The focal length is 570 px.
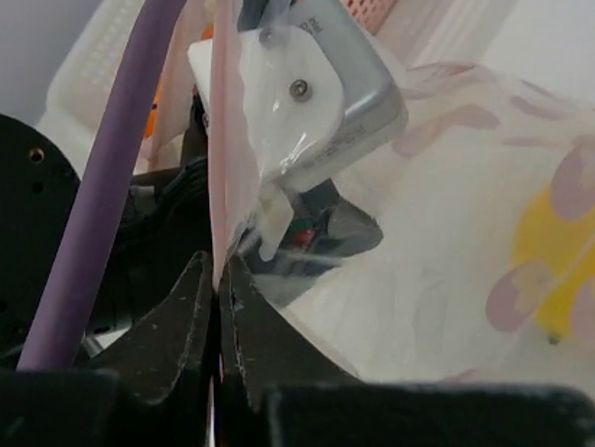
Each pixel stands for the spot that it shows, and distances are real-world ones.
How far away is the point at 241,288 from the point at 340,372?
42 mm

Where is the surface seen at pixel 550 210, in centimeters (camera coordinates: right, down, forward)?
(15.4, -0.9, 36.6)

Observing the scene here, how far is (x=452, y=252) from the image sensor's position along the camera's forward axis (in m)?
0.383

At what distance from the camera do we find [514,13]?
1.392 ft

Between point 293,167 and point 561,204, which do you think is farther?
point 561,204

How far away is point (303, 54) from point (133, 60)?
1.81 inches

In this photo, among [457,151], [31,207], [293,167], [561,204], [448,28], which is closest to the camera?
[31,207]

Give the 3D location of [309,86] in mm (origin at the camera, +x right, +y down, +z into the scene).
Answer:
(3, -34, 140)

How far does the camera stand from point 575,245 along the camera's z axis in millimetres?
350

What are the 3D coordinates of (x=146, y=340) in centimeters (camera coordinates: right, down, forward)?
(-2.4, 1.9, 8.9)

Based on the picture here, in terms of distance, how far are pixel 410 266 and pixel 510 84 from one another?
148 millimetres

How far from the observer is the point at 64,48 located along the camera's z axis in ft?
2.503

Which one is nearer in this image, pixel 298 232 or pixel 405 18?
pixel 298 232

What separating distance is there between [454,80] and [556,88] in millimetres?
68

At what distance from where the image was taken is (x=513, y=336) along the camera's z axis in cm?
35.4

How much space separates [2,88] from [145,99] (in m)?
0.738

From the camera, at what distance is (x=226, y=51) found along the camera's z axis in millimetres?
145

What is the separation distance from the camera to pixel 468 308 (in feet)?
1.212

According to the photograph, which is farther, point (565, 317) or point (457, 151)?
point (457, 151)

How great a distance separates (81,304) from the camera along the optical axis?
0.104 metres

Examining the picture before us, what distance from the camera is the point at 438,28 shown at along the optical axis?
1.484 feet

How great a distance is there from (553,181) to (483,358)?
11.8 cm

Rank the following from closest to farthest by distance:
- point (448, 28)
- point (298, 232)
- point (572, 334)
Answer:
point (298, 232)
point (572, 334)
point (448, 28)
